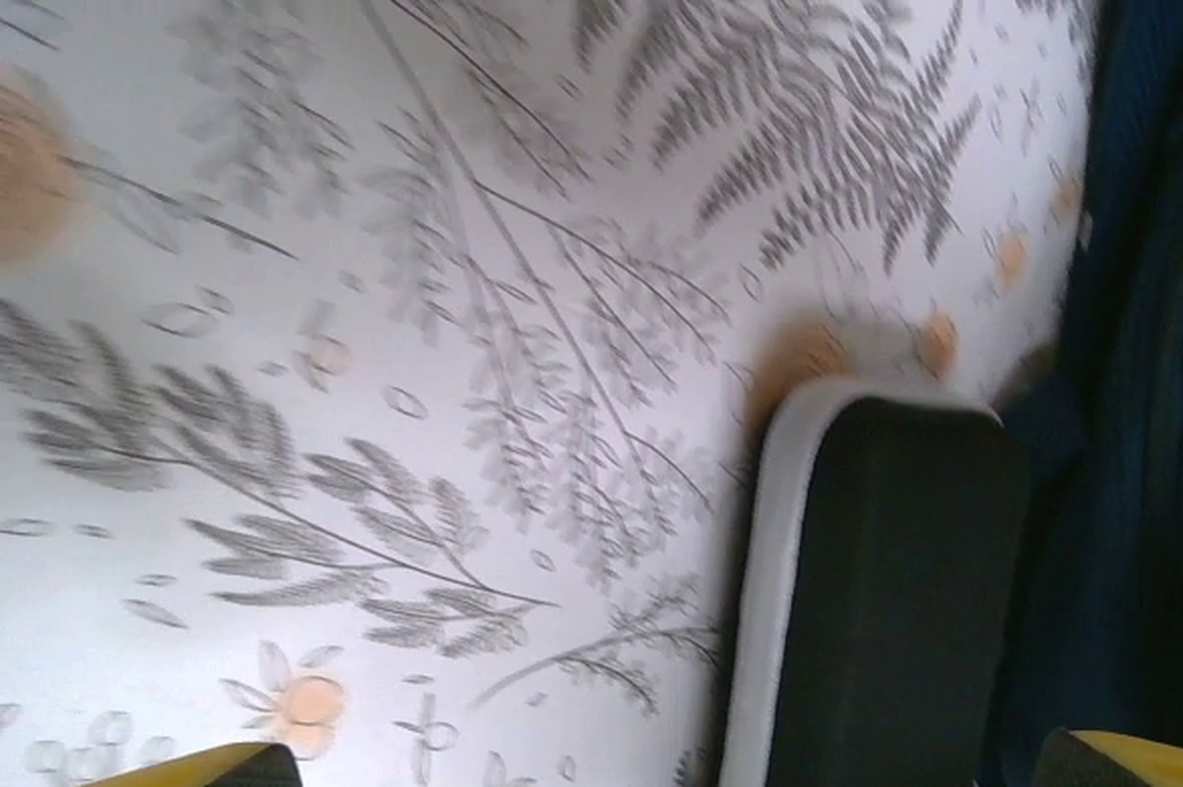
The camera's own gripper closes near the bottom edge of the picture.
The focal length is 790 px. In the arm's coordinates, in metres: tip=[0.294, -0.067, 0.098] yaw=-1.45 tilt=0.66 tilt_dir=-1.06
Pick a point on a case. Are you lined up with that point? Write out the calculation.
Case: at (879, 666)
Spot straight below the gripper: (422, 583)
Gap right in the picture ≈ 0.092 m
Gap up in the picture ≈ -0.029 m
Picture right, in the arm's axes = (cos(yaw), sin(yaw)) = (cos(-1.45), sin(-1.45)) = (0.121, -0.993)
Picture up, in the arm's axes = (-sin(yaw), cos(yaw)) = (0.993, 0.121)
Move = gap right * picture right + gap up * picture up = 0.092 * (0.121, -0.993) + (-0.029) * (0.993, 0.121) = (-0.018, -0.095) m
New position = tip + move = (0.294, -0.067) + (-0.018, -0.095) = (0.276, -0.162) m
Length of the move = sqrt((-0.018)^2 + (-0.095)^2) = 0.097 m
Lined up (within 0.02 m)? 0.097 >= 0.02, so no
